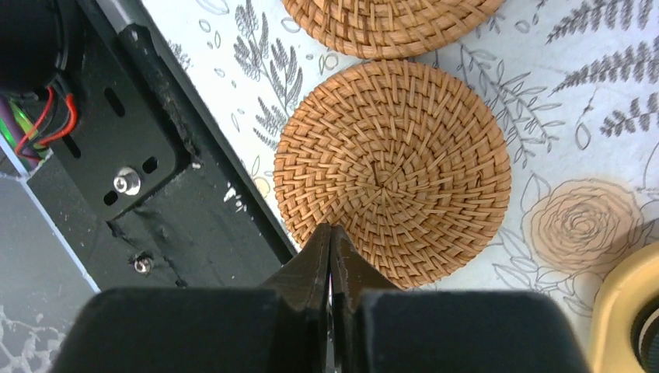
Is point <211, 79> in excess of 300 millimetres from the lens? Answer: No.
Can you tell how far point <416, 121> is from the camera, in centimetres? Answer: Approx. 13 centimetres.
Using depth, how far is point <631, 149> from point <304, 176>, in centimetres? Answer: Approx. 13 centimetres.
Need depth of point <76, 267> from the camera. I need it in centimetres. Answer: Approx. 21 centimetres.
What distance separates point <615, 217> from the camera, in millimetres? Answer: Approx. 127 millimetres.
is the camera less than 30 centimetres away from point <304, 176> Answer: Yes.
